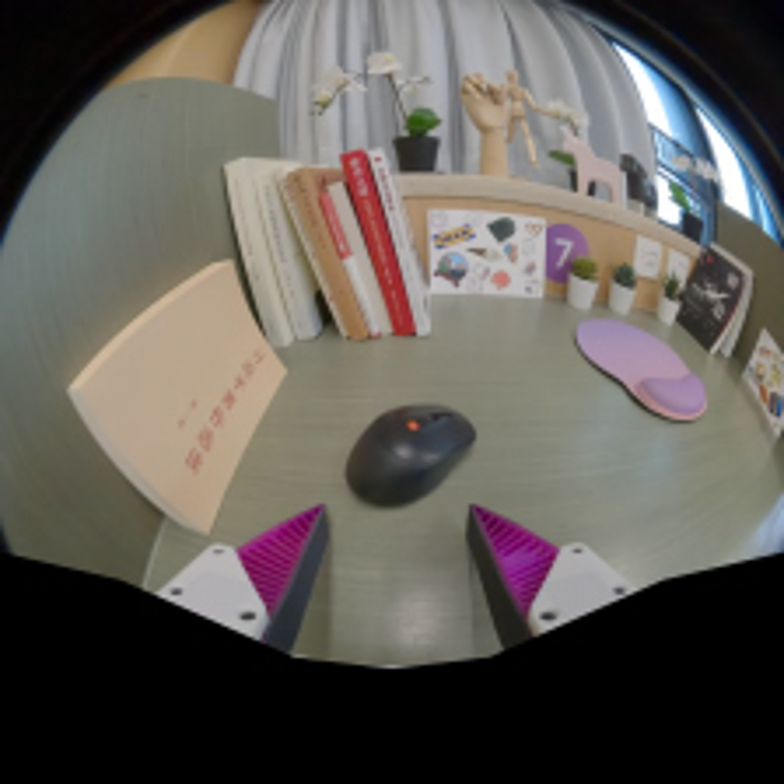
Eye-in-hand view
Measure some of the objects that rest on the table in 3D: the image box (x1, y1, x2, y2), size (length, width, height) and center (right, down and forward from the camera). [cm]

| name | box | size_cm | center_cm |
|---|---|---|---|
| black computer mouse | [346, 406, 476, 504] | [9.7, 5.6, 4.0] | [1.5, 4.7, 22.4] |

